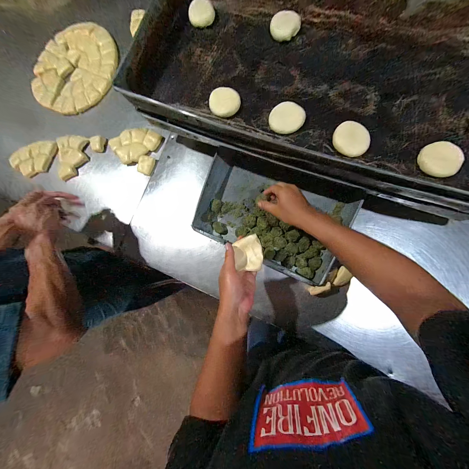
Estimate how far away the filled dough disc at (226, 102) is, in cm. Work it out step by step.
Edges: (208, 102), (241, 102)
True size ≈ 7.4 cm
Apparent size = 241 − 208 = 33 px
Focal length ≈ 200 px
Distance from the camera = focal length × true size ÷ apparent size = 200 × 7.4 ÷ 33 = 44.8 cm
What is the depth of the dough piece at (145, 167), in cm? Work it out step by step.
Edges: (150, 155), (143, 175)
True size ≈ 6.5 cm
Apparent size = √((150 − 143)² + (175 − 155)²) = 21 px
Distance from the camera = focal length × true size ÷ apparent size = 200 × 6.5 ÷ 21 = 61.9 cm
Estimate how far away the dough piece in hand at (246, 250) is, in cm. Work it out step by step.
Edges: (250, 234), (250, 271)
True size ≈ 7.8 cm
Apparent size = 271 − 234 = 37 px
Distance from the camera = focal length × true size ÷ apparent size = 200 × 7.8 ÷ 37 = 42.2 cm
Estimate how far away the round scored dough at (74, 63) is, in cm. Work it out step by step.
Edges: (76, 23), (76, 114)
True size ≈ 32.2 cm
Apparent size = 114 − 23 = 91 px
Distance from the camera = focal length × true size ÷ apparent size = 200 × 32.2 ÷ 91 = 70.8 cm
